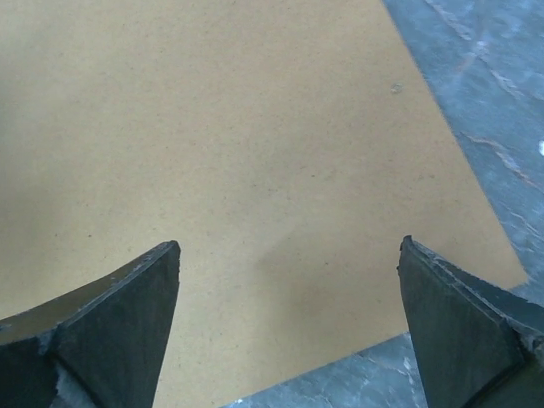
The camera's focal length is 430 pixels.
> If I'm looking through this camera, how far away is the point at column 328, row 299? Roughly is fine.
8 inches
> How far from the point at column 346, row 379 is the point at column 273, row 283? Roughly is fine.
2 inches
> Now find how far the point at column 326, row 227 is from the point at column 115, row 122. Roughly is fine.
5 inches
